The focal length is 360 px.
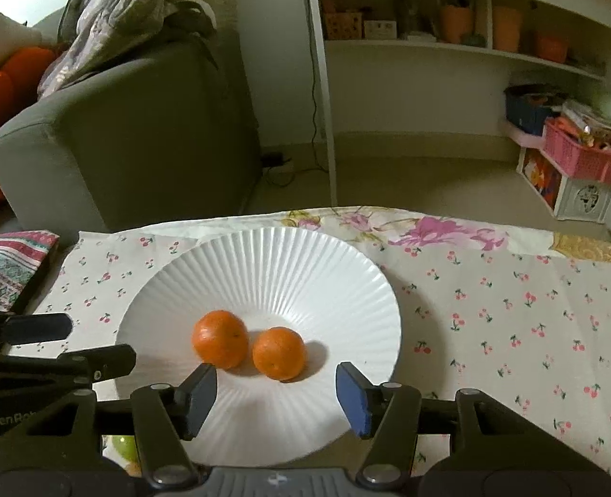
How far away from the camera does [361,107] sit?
1156 mm

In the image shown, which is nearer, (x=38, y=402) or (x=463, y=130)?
(x=38, y=402)

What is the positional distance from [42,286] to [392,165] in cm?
110.7

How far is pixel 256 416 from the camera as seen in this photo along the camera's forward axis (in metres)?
0.211

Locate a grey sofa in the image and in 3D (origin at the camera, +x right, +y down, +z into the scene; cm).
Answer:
(126, 139), at (-24.4, -15.8, 43.6)

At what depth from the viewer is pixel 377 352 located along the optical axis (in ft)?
0.731

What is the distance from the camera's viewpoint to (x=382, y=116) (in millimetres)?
1170

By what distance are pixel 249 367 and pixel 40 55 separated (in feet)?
2.636

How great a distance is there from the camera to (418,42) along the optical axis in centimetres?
84.1

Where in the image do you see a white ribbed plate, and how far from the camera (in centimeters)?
(327,269), 29.4 centimeters

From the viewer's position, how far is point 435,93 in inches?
43.11

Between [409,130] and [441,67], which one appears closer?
[441,67]

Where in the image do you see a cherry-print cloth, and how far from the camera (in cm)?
(518,316), 27.6 cm

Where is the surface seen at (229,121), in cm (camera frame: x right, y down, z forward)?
(-18.2, -31.9, 83.3)

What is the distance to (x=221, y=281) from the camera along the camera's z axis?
12.02 inches

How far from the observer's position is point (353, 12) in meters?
0.816

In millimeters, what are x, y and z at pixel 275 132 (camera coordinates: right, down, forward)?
(-99, -402, 1180)

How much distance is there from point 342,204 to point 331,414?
88.0 centimetres

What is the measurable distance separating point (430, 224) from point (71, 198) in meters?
0.437

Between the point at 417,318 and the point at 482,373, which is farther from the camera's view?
the point at 417,318
